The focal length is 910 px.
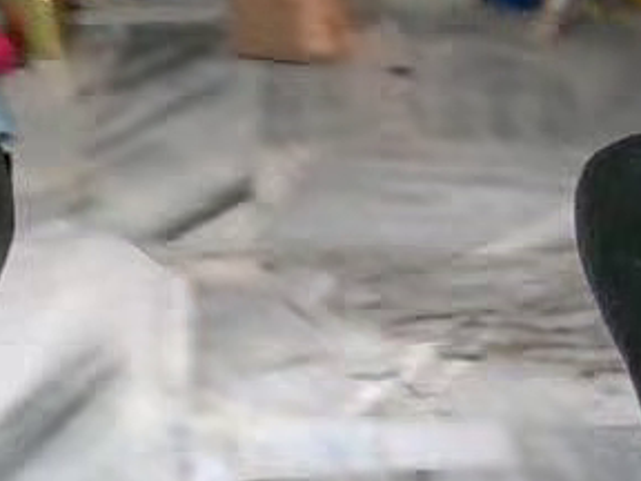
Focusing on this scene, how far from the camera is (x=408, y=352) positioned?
1.22m

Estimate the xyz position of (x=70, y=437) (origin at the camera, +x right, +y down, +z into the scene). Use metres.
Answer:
(-0.303, 0.236, 1.109)

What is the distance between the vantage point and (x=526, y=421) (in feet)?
3.71

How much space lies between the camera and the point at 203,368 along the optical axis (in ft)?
3.91

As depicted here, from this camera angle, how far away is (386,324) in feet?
4.13

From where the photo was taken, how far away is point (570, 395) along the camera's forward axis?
1166mm

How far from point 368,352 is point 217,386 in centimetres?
20.1

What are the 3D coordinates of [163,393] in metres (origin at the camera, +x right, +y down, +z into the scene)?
(-0.200, 0.190, 1.163)

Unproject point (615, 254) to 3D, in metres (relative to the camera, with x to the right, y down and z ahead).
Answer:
(0.030, 0.001, 0.098)

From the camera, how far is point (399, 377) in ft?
3.89

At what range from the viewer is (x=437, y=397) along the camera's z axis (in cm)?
116.0

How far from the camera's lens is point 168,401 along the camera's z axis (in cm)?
115.3

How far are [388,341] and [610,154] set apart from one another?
1.14 metres

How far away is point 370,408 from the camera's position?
114.6 centimetres
